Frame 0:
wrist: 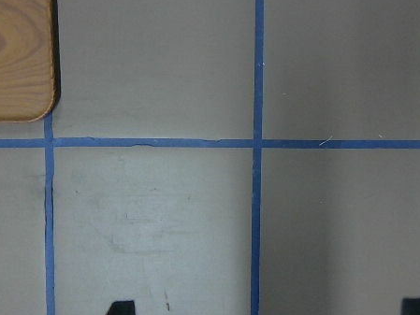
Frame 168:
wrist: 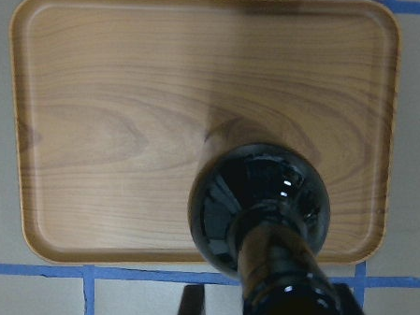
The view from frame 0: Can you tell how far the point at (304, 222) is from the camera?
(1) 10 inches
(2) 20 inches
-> (2) 20 inches
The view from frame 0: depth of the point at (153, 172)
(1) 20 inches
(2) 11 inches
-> (1) 20 inches
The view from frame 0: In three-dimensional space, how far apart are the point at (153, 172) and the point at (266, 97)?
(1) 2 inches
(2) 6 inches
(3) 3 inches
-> (2) 6 inches
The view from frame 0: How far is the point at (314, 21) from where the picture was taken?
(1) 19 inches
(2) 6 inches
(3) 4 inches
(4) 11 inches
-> (1) 19 inches
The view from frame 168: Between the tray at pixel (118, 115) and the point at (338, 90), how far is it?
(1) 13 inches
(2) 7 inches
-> (2) 7 inches
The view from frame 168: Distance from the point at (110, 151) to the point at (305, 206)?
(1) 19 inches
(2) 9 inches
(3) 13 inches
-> (2) 9 inches
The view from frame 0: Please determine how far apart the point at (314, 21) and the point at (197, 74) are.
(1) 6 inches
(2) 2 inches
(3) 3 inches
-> (1) 6 inches
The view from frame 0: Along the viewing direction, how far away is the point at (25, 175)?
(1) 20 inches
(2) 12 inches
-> (1) 20 inches
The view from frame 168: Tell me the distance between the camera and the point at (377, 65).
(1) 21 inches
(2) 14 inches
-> (2) 14 inches
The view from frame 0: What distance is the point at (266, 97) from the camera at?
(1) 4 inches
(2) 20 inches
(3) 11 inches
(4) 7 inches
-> (2) 20 inches
